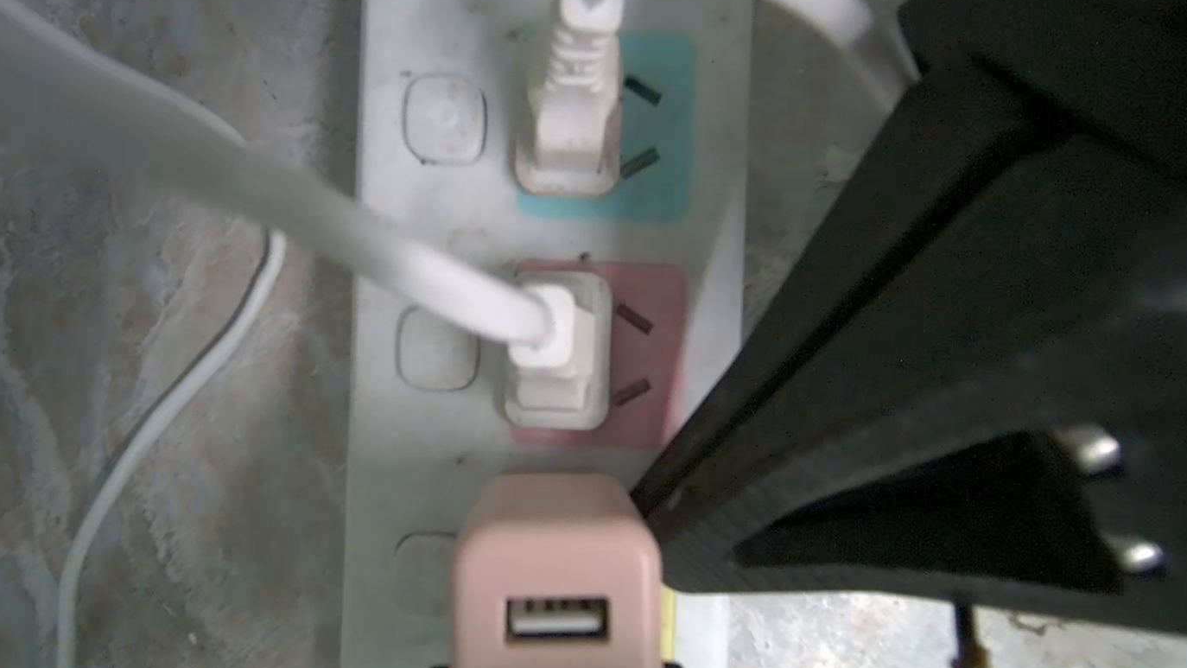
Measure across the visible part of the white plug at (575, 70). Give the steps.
Physical size ≈ 1.6 cm
Edges: (528, 69), (620, 72)
Size in the image = sqrt((620 - 528)^2 + (72 - 69)^2) = 92 px
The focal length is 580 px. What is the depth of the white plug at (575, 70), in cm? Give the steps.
Distance = focal length * physical size / size in the image = 580 * 1.6 / 92 = 10.1 cm
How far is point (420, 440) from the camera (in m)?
0.11
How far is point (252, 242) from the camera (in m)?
0.14
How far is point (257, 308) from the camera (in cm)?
13.9
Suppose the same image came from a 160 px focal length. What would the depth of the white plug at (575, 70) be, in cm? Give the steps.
Distance = focal length * physical size / size in the image = 160 * 1.6 / 92 = 2.8 cm
